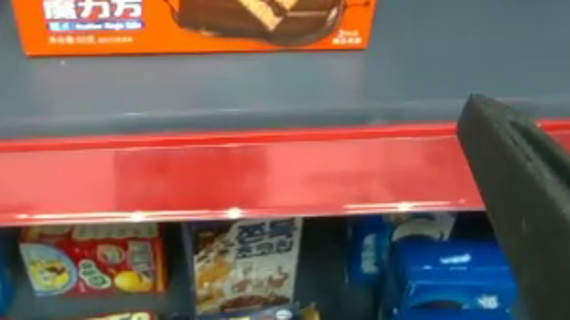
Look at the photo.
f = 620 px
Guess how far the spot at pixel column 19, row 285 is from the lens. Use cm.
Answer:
63.0 cm
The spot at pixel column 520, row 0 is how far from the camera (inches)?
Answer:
14.6 in
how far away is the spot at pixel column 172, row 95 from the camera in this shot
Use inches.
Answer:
11.3 in
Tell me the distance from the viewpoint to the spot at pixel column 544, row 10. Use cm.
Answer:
36.2 cm
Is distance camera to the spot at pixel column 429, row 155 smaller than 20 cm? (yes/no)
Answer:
no
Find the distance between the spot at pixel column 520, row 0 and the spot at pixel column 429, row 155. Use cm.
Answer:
13.0 cm
